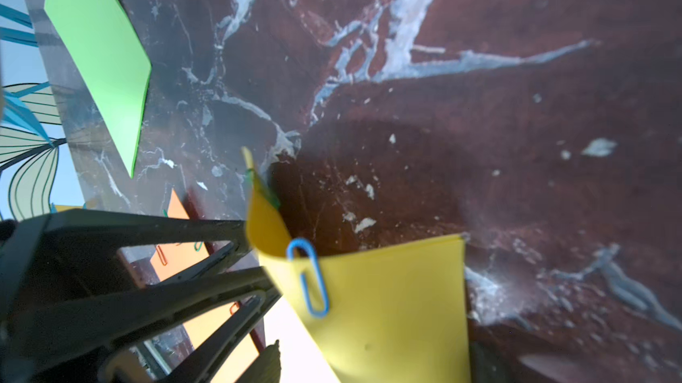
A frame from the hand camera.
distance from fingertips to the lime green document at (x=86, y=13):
36.4 centimetres
